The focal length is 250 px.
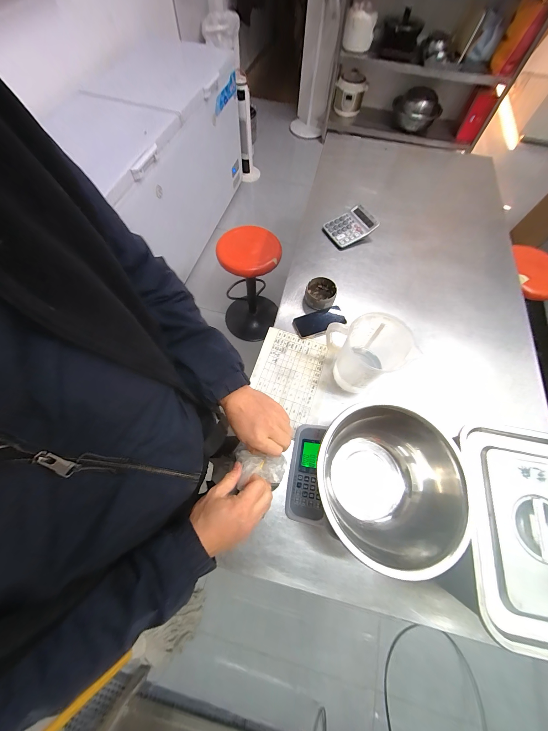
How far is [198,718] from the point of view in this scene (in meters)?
0.977

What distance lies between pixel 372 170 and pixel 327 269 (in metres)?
0.377

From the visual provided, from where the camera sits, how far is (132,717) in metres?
0.956

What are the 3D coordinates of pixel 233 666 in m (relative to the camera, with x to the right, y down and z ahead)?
(-0.205, 1.542, 1.295)

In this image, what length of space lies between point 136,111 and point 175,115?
20.9 centimetres

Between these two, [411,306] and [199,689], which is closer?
[411,306]

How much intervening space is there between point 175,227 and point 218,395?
7.088 ft

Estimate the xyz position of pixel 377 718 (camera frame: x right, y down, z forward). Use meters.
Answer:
(0.459, 1.572, 1.125)

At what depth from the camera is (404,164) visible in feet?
3.734

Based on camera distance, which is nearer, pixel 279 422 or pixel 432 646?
pixel 279 422

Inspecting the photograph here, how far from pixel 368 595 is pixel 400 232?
3.794 feet

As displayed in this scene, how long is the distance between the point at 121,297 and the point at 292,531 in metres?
0.584

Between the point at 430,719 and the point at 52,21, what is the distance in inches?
143.51

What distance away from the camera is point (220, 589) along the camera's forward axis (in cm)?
153.9

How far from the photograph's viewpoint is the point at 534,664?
1.269 m

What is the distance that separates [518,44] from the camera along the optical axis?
62.29 inches

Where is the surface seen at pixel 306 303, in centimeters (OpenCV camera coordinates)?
(10.9, -20.4, 83.4)

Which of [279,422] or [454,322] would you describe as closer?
[279,422]

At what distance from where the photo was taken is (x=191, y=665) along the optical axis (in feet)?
4.118

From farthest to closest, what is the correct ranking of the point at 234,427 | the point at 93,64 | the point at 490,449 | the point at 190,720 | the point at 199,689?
the point at 93,64 → the point at 199,689 → the point at 190,720 → the point at 490,449 → the point at 234,427

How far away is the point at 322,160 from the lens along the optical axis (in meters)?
0.991

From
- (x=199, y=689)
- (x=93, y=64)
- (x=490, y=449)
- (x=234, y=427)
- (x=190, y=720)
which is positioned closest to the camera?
(x=234, y=427)

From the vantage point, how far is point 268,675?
4.184 ft
